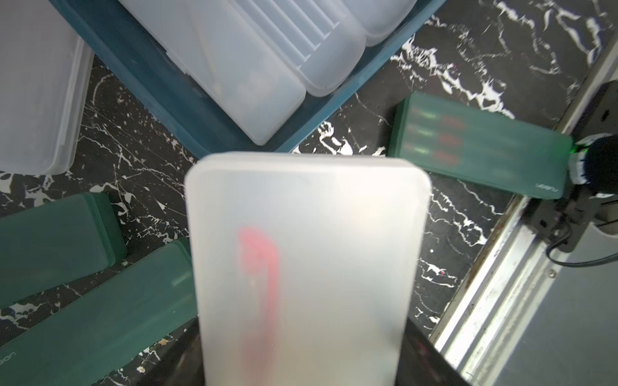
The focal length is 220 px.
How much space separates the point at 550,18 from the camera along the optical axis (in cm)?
25.9

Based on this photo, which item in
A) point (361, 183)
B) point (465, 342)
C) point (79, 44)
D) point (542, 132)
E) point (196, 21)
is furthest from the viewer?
point (465, 342)

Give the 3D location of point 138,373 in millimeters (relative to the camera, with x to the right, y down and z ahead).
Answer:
(-170, 180, 224)

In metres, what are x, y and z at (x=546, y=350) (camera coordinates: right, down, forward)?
(0.306, 0.190, 0.270)

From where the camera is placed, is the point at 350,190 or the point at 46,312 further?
the point at 46,312

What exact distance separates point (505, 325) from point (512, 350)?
0.031 metres

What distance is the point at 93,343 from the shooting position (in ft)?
0.637

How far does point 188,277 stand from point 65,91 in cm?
19.5

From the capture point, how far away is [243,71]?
0.184 metres

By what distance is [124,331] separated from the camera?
0.646 ft

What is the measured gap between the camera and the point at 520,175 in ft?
0.767

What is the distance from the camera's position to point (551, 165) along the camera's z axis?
237 millimetres

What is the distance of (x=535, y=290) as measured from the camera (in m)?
0.266

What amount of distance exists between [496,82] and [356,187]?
0.313m

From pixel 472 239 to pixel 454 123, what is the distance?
0.435 ft

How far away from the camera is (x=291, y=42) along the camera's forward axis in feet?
0.673

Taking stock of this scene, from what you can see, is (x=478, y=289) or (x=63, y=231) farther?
(x=478, y=289)

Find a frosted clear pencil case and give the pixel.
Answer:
[308,254]
